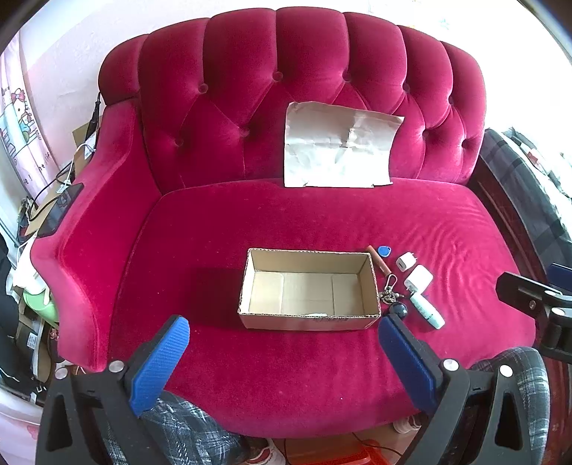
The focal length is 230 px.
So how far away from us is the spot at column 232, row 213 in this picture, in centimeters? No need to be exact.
53cm
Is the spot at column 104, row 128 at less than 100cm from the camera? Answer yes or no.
yes
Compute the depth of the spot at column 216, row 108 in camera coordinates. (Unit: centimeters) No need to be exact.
51cm
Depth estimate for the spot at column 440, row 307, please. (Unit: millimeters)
373mm
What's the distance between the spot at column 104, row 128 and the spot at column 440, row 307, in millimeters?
895mm
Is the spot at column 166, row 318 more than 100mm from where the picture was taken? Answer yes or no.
yes
